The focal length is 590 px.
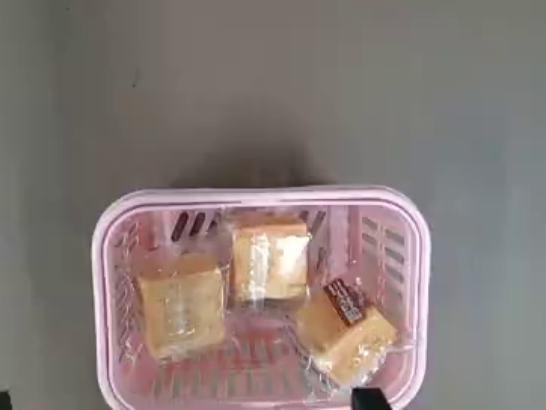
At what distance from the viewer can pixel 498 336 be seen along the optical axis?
0.666 meters

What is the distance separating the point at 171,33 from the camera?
0.574m

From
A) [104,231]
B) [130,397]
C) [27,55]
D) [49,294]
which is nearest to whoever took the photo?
[104,231]

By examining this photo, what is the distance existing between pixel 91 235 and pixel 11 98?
0.162 meters

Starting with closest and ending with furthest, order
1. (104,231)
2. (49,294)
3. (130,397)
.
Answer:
(104,231) → (130,397) → (49,294)

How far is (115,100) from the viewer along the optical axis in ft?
1.900

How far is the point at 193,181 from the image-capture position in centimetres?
60.2

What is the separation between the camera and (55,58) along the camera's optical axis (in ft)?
1.856

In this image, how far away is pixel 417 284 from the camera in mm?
499

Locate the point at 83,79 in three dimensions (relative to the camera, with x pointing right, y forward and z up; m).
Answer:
(-0.191, 0.572, 0.127)

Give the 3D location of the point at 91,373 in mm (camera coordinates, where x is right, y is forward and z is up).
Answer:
(-198, 625, -184)

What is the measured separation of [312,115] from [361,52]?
0.261 feet

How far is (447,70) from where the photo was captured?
24.01 inches

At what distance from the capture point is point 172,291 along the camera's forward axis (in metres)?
0.482

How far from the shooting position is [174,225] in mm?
604

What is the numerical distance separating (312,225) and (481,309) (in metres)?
0.209

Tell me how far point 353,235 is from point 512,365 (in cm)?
23.6

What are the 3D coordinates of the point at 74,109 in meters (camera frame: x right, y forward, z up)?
(-0.202, 0.576, 0.098)

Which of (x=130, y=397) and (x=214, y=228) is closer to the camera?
(x=130, y=397)

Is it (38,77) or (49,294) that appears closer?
(38,77)

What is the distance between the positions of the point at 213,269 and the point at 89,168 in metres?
0.190

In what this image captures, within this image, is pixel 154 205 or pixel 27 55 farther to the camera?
pixel 27 55
